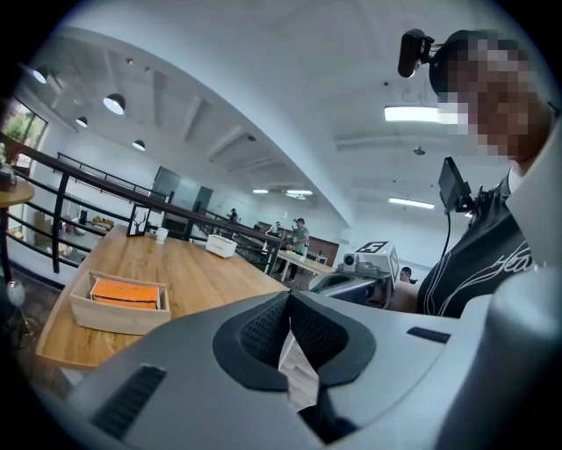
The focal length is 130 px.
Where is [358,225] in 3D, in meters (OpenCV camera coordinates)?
(2.773, -0.012, 4.688)

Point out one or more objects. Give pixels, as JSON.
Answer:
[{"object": "holder", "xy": [105, 315]}]

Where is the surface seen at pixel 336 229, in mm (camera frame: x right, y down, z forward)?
(2021, 162, 5070)

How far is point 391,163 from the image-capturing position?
102.37 inches

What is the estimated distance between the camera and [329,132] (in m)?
2.56

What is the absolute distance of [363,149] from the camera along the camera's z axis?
2.48m

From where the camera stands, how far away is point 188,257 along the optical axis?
716 mm

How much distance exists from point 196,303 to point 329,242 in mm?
5179

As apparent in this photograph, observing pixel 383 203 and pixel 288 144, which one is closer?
pixel 288 144

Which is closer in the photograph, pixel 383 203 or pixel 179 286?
pixel 179 286

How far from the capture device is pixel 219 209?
225.58 inches

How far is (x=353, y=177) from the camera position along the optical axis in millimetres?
3802

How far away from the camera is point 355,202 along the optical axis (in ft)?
15.49

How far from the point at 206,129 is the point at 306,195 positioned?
448.9cm

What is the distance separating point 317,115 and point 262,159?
2.66m

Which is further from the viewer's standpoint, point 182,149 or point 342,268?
point 182,149

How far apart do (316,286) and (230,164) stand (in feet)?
21.74

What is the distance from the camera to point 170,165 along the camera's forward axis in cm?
406.8
